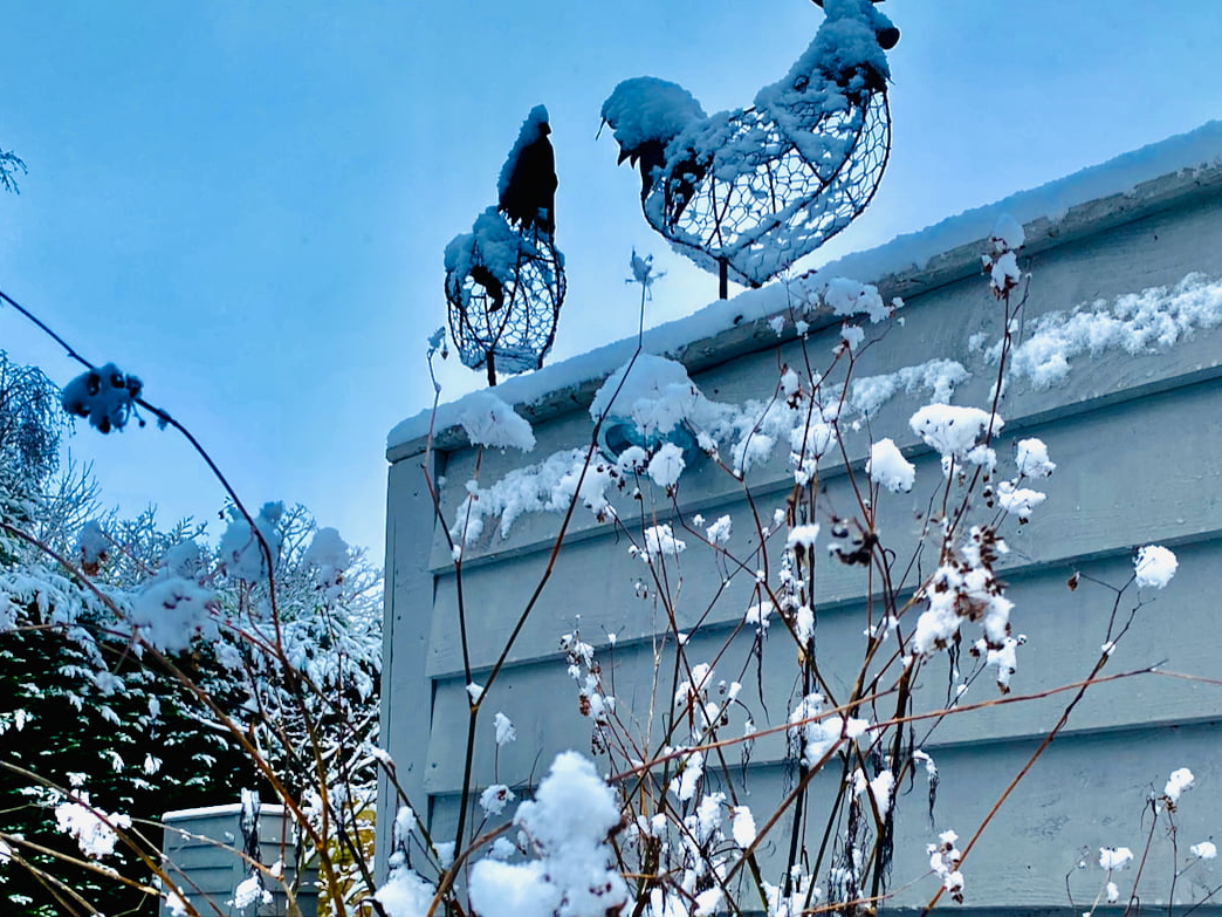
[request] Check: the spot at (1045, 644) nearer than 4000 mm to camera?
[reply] Yes.
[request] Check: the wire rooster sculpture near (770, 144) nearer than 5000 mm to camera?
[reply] Yes.
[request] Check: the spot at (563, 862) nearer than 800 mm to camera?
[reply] No.
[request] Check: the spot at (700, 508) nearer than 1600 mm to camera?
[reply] No.
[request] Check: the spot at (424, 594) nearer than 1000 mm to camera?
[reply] No.
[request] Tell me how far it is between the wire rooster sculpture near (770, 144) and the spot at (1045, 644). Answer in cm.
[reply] Around 76.8 cm.
